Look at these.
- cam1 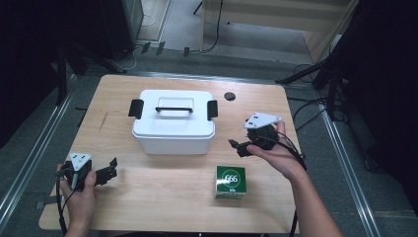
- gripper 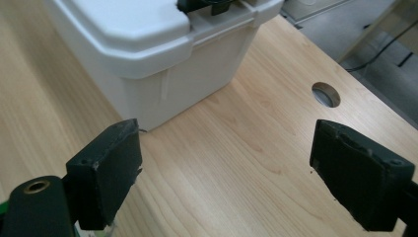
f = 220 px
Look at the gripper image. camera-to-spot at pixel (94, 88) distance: 0.26 meters
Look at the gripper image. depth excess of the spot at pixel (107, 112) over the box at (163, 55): 0.11 meters
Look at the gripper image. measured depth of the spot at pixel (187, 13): 0.15 meters
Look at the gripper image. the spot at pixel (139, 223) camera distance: 0.20 meters
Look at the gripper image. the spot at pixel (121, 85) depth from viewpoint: 0.17 meters
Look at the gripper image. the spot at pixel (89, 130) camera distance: 0.23 meters
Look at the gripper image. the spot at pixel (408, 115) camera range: 1.34 meters
